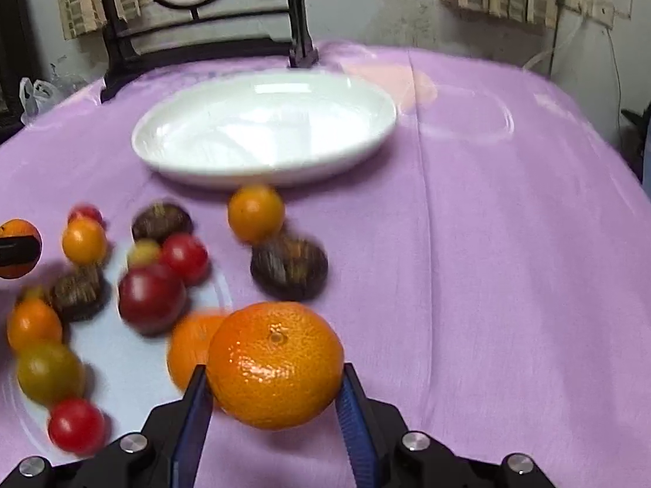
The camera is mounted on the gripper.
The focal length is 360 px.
Of the small fruit near (x=84, y=237) and the orange near (x=276, y=356), the camera is farther from the small fruit.
The red tomato near (x=74, y=425) sits 0.140 m from the camera.
Side to side, the width of the orange near (x=276, y=356) is about 0.041 m.
